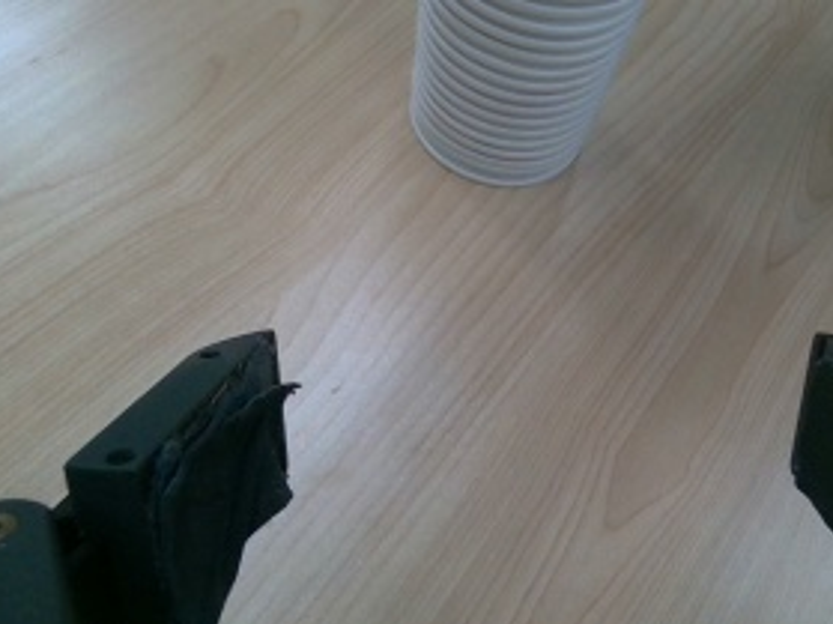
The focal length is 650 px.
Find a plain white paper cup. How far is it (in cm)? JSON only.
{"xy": [515, 58], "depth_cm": 20.0}
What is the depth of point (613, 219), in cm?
25.4
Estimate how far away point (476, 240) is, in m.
0.24
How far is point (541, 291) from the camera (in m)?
0.23
